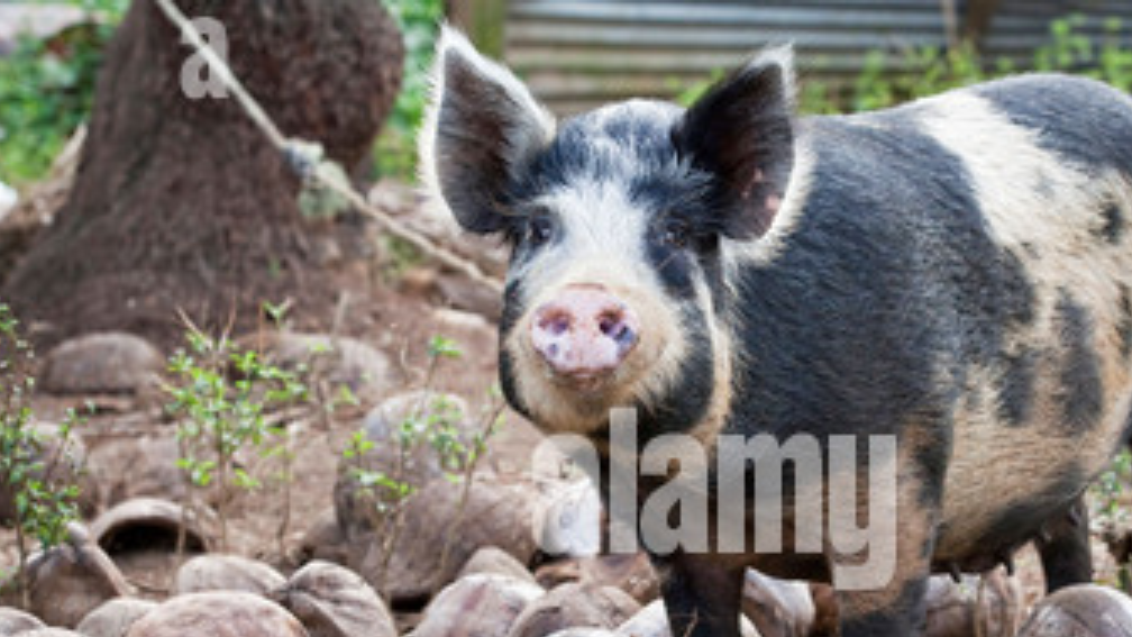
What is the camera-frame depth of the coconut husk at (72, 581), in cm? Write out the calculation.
Edges: (32, 613), (107, 553)
Real size parallel to the image plane ≈ 23.3 cm
Apparent size = √((107 − 32)² + (613 − 553)²) = 96 px
Focal length ≈ 2040 px
Distance = focal length × real size / apparent size = 2040 × 23.3 / 96 = 495.1 cm
